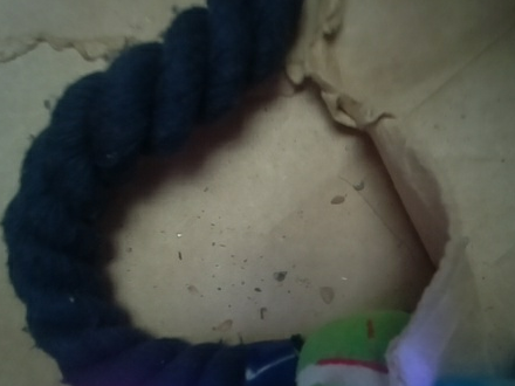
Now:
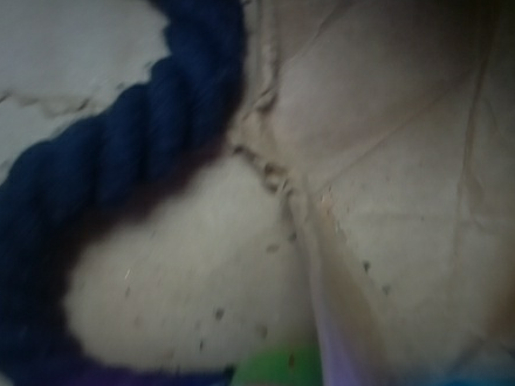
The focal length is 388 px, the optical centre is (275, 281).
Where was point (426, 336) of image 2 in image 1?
[511, 293]
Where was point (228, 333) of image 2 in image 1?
[292, 298]
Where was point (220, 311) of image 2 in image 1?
[282, 274]
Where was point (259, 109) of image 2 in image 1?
[325, 36]
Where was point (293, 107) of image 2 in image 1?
[359, 35]
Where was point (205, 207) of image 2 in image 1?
[262, 156]
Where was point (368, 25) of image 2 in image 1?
out of view
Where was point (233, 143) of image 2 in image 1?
[295, 79]
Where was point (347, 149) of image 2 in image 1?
[419, 83]
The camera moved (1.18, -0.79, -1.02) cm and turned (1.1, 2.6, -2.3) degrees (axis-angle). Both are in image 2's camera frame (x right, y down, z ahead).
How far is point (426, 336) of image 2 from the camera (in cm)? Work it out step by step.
Match in image 1: (511, 293)
Lens distortion: too large to triangulate
Depth by eye ≈ 10.3 cm
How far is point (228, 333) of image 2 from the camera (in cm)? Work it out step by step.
Match in image 1: (292, 298)
Lens distortion: small
With the camera's turn undone = (292, 298) rotated by (-1.1, -2.6, 2.3) degrees = (274, 306)
Parallax in x = 274 - 228 = 46 px
Pixels from centre = 274 - 275 = -1 px
Depth = (focal length * move right - pixels from centre * move ahead) / parallax = (388 * 1.18 - (-1) * (-1.02)) / 46 = (457.84 - 1.02) / 46 = 456.82 / 46 = 9.9 cm
